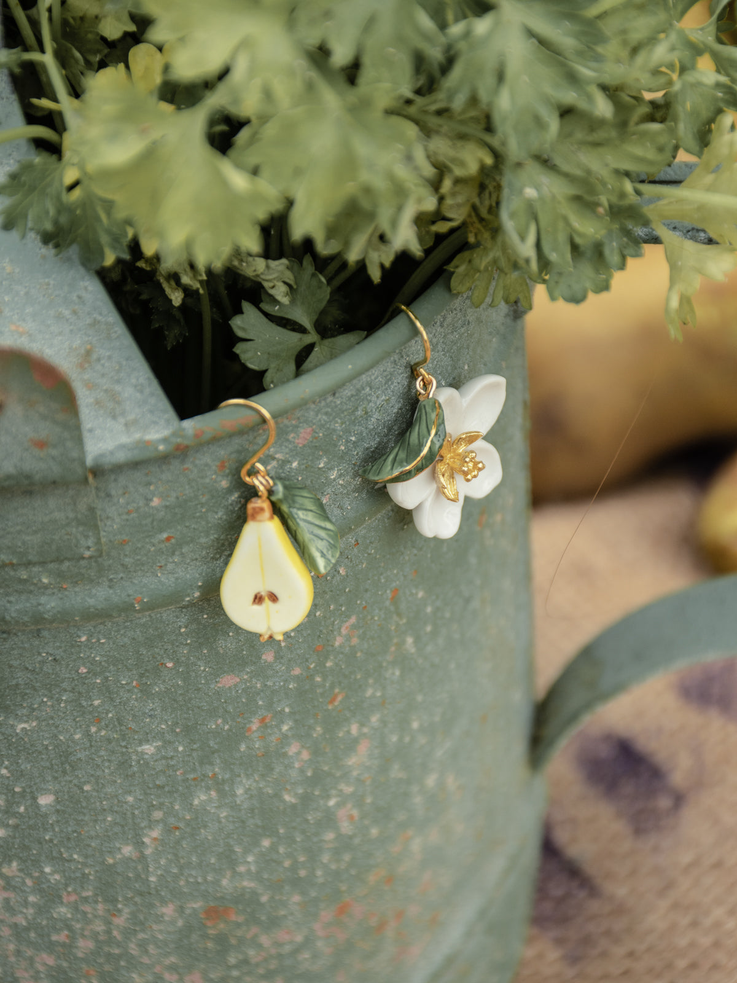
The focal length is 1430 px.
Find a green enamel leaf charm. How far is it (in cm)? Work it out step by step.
Position in the image: (307, 524)
Edges: (279, 481), (331, 565)
Span in the image = sqrt((331 - 279)^2 + (565 - 481)^2) = 99 px
Actual span: about 1.7 cm
Distance from the camera = focal length * actual span / span in the image = 1430 * 1.7 / 99 = 24.6 cm
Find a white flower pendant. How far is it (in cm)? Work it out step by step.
Position in the image: (457, 458)
Edges: (424, 535), (492, 376)
Span in the image = sqrt((492 - 424)^2 + (535 - 376)^2) = 173 px
Actual span: about 3.2 cm
Distance from the camera = focal length * actual span / span in the image = 1430 * 3.2 / 173 = 26.5 cm
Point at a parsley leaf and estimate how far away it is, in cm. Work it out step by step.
Position in the image: (167, 174)
Edges: (83, 97), (258, 250)
Span in the image = sqrt((258 - 83)^2 + (250 - 97)^2) = 232 px
Actual span: about 3.4 cm
Distance from the camera = focal length * actual span / span in the image = 1430 * 3.4 / 232 = 21.0 cm
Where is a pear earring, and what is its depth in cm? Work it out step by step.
Position in the image: (271, 550)
Edges: (268, 411), (273, 637)
Span in the image = sqrt((273 - 268)^2 + (637 - 411)^2) = 226 px
Actual span: about 3.8 cm
Distance from the camera = focal length * actual span / span in the image = 1430 * 3.8 / 226 = 24.0 cm
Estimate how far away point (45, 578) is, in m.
0.237
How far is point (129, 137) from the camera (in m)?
0.208
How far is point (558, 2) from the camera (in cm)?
22.2
